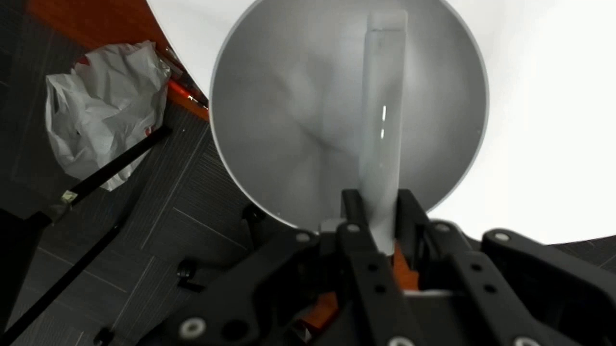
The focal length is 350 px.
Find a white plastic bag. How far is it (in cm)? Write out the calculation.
Location: (106, 99)
Edge pixels: (49, 137), (167, 66)
Size in the image = sqrt((167 - 49)**2 + (137 - 66)**2) = 138 px
Physical size ~ 34.8 cm
Depth = focal length * physical size / size in the image = 350 * 34.8 / 138 = 88.3 cm
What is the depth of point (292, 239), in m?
0.118
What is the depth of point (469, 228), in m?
0.330
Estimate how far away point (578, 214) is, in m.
0.311
